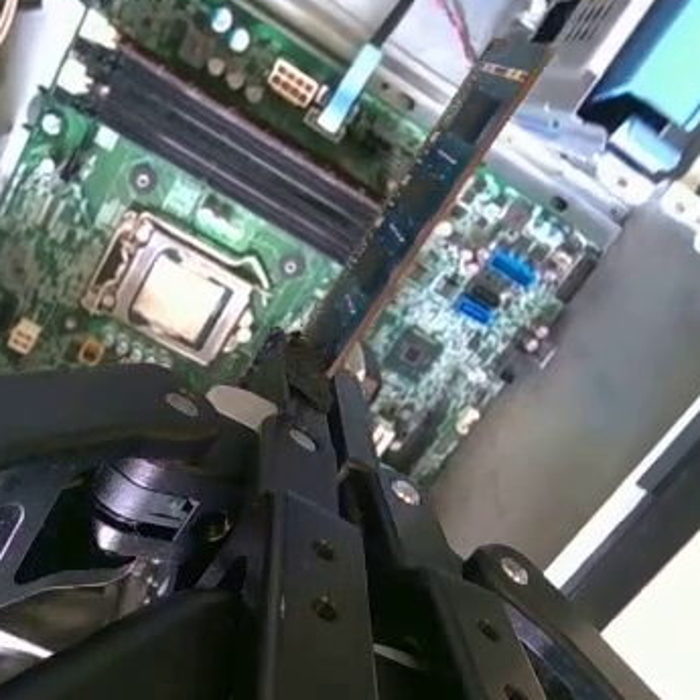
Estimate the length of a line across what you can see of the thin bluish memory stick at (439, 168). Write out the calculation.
Real size ≈ 6.8 cm
Edges: (317, 347), (526, 41)
Size in pixels = √((526 - 317)² + (347 - 41)²) = 371 px
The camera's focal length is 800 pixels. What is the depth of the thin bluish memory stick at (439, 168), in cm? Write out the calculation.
Distance = focal length × real size / size in pixels = 800 × 6.8 / 371 = 14.7 cm
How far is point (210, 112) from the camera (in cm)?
32.7
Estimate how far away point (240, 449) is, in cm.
12.3
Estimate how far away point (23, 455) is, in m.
0.09
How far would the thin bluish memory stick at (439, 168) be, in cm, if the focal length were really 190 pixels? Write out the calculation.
Distance = focal length × real size / size in pixels = 190 × 6.8 / 371 = 3.5 cm
